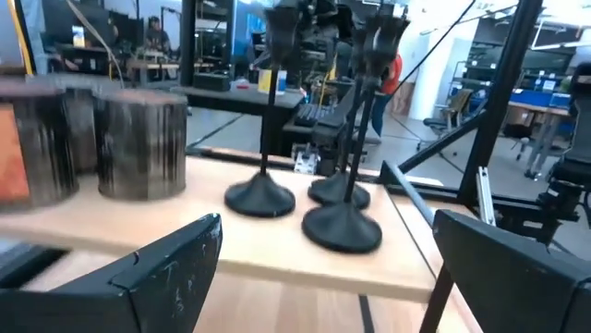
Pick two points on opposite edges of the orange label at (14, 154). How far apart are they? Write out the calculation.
Real size ≈ 5.8 cm
Edges: (14, 119), (14, 199)
Apparent size = 199 − 119 = 80 px
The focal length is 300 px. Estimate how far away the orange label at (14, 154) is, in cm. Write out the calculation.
Distance = focal length × real size / apparent size = 300 × 5.8 / 80 = 21.8 cm
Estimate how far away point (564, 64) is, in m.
4.10
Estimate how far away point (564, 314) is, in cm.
6.0
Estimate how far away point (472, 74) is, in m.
4.53
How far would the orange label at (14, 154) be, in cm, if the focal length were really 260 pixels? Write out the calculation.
Distance = focal length × real size / apparent size = 260 × 5.8 / 80 = 18.9 cm
